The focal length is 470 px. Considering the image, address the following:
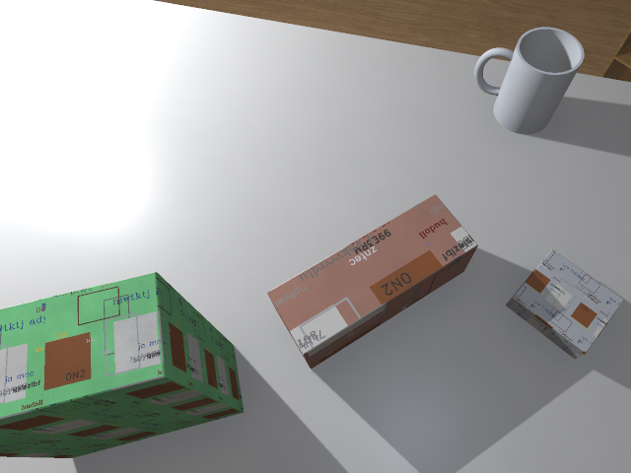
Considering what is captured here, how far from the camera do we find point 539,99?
521 millimetres

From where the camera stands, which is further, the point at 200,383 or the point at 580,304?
the point at 580,304

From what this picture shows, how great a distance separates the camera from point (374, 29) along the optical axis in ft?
5.920

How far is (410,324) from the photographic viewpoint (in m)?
0.486

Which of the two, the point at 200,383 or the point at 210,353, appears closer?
the point at 200,383

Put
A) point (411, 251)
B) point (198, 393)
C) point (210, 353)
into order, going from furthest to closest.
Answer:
1. point (411, 251)
2. point (210, 353)
3. point (198, 393)

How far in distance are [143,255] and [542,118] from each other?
19.47 inches

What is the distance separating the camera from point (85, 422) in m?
0.334

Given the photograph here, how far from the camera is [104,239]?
561 mm

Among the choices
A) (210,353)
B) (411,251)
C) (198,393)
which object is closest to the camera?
(198,393)

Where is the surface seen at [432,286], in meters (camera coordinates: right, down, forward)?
(0.120, 0.051, 0.476)

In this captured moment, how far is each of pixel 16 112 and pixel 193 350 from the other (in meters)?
0.504

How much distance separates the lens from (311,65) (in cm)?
65.5

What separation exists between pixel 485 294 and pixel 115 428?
0.366 meters

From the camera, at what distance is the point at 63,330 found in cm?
29.4

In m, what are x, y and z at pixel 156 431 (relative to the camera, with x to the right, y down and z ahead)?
(-0.143, 0.176, 0.437)

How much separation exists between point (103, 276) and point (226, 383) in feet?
0.708

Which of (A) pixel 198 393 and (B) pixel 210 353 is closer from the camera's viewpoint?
(A) pixel 198 393

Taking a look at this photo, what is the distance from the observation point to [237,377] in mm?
470

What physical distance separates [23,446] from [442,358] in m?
0.359

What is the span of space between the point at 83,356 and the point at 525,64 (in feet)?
1.611

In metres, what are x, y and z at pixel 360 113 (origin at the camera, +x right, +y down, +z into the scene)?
(0.059, -0.159, 0.612)

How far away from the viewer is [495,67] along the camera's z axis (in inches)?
24.73
